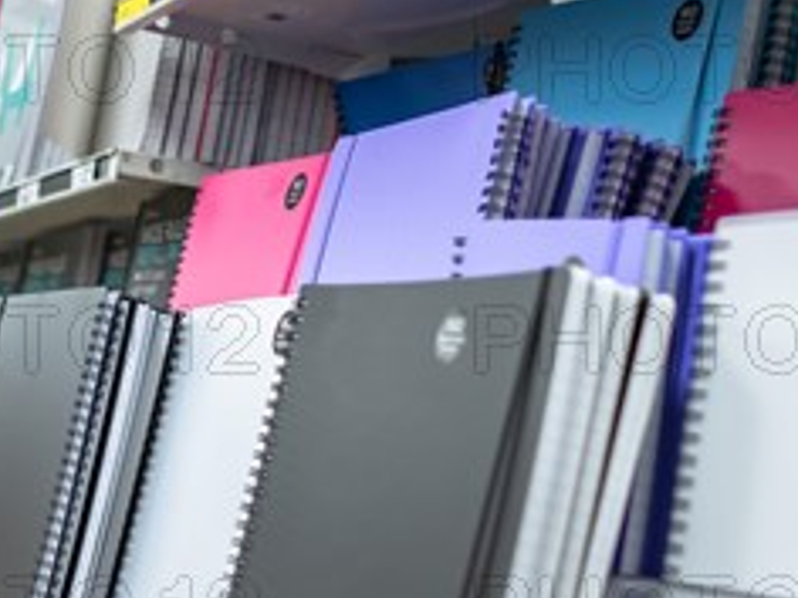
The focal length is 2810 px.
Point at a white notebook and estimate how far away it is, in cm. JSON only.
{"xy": [184, 528], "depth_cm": 173.5}
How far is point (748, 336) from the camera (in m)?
1.348
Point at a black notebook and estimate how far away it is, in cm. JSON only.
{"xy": [370, 555], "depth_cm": 142.0}
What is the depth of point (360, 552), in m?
1.429
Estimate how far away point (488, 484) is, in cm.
134.7
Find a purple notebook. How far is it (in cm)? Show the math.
Pixel: (407, 194)
Opposite edges: (306, 282), (519, 99)
Span in pixels = sqrt((519 - 306)**2 + (282 - 99)**2) = 281 px
Real span ~ 16.6 cm
Depth = focal length * real span / span in pixels = 2810 * 16.6 / 281 = 166.0 cm
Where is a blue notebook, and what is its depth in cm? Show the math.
Pixel: (647, 52)
Opposite edges: (512, 86), (762, 25)
Span in pixels = sqrt((762 - 512)**2 + (86 - 25)**2) = 257 px
Real span ~ 15.3 cm
Depth = focal length * real span / span in pixels = 2810 * 15.3 / 257 = 167.3 cm
